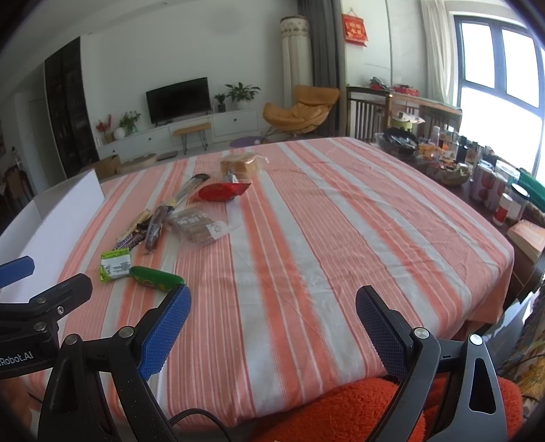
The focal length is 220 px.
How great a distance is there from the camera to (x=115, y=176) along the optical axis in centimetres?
227.8

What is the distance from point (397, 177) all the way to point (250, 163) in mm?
360

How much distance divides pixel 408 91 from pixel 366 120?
0.903 meters

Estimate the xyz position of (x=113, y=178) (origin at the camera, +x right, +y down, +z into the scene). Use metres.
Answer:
(-2.033, -0.558, 2.237)

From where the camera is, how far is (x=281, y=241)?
316 millimetres

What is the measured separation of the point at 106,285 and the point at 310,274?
299 millimetres

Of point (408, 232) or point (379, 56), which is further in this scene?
point (379, 56)

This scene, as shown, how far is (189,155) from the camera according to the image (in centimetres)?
244.0

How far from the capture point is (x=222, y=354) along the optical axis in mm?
181

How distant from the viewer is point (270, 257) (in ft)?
0.949

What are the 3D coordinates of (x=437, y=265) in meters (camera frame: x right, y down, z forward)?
(0.236, 0.062, 0.242)

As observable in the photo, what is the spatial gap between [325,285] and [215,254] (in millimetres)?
156

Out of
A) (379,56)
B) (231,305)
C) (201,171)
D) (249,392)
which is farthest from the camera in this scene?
(379,56)

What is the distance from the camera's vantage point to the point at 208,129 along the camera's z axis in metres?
2.623

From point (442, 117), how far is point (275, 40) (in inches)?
98.14

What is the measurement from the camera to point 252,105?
2.721 meters

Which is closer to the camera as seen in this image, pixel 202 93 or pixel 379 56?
pixel 379 56

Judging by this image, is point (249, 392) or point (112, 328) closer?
point (249, 392)

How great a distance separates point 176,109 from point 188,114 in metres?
0.199

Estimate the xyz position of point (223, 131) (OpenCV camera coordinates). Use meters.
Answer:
(-0.641, -1.191, 2.685)

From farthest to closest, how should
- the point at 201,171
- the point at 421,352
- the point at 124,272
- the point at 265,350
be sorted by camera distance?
the point at 201,171 > the point at 124,272 > the point at 265,350 > the point at 421,352

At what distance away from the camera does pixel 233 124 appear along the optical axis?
8.759 ft

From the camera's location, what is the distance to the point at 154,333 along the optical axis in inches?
2.63
